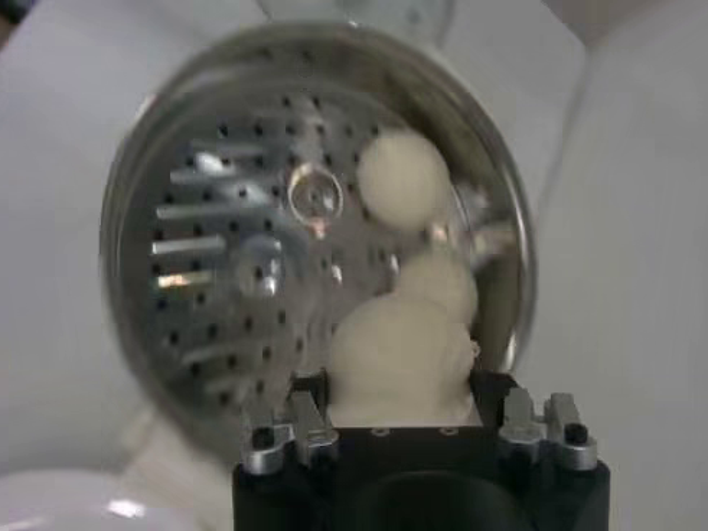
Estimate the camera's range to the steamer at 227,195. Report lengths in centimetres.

Somewhere near 34.4 centimetres.

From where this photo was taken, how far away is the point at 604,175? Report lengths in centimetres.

61.5 centimetres, roughly.

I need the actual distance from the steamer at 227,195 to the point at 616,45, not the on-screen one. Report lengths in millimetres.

Looks like 698 millimetres.

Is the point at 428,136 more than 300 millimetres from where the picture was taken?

Yes

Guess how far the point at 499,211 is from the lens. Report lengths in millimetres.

Estimated at 375 millimetres.

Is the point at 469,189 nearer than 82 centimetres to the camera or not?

Yes

